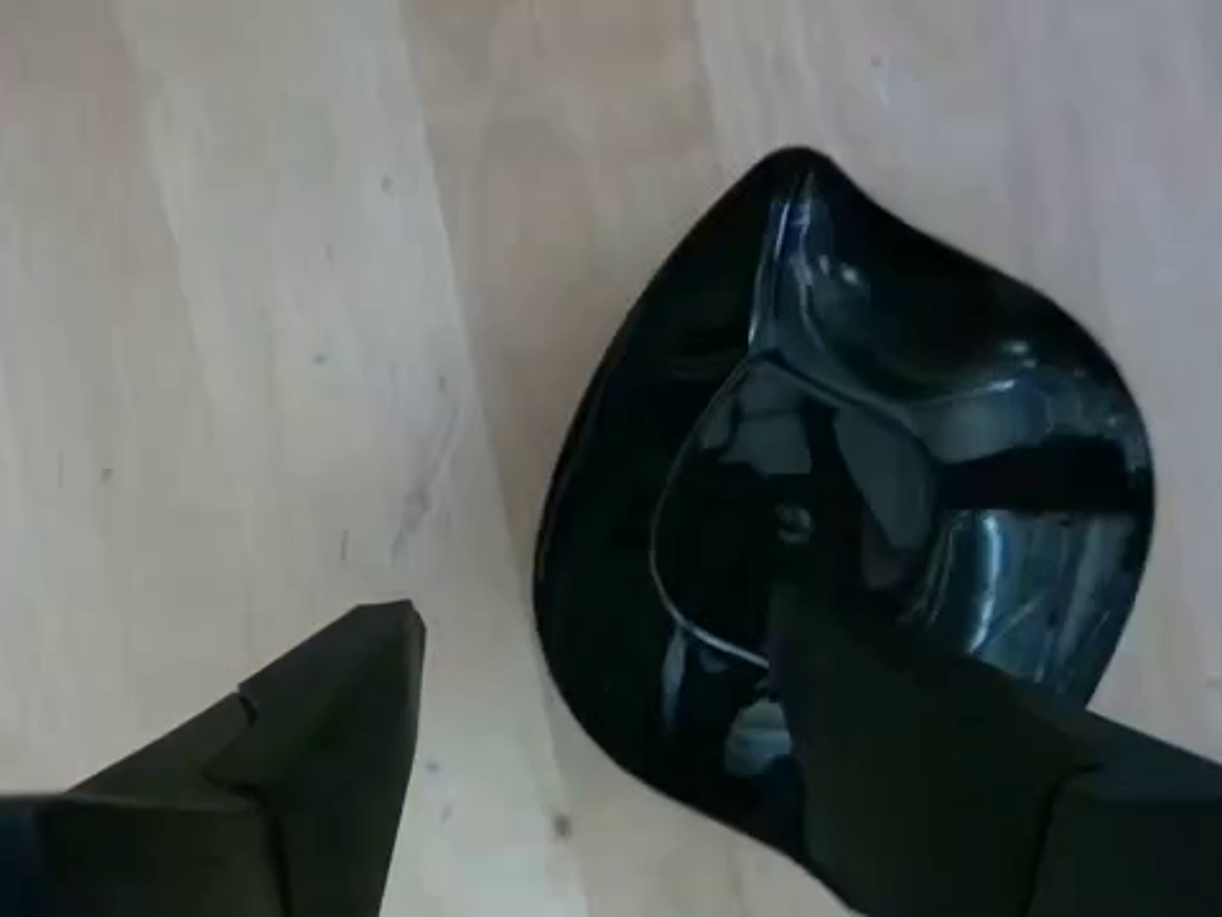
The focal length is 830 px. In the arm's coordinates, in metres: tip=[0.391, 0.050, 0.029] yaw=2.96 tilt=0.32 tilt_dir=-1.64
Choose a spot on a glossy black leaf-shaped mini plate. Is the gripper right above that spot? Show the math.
Glossy black leaf-shaped mini plate: pixel (887, 408)
Going straight down, the gripper lands at: (582, 591)
Offset right in the picture ~ 0.042 m
Offset up in the picture ~ 0.027 m
Picture right, in the arm's axes = (cos(yaw), sin(yaw)) = (cos(2.96), sin(2.96)) = (-0.984, 0.181)
Picture up, in the arm's axes = (-sin(yaw), cos(yaw)) = (-0.181, -0.984)
Move = offset right * picture right + offset up * picture up = 0.042 * (-0.984, 0.181) + 0.027 * (-0.181, -0.984) = (-0.046, -0.019) m
Target = tip + move = (0.391, 0.050) + (-0.046, -0.019) = (0.345, 0.031) m
Distance to move = sqrt((-0.046)**2 + (-0.019)**2) = 0.050 m
Lined up (within 0.02 m)? 0.050 >= 0.02, so no
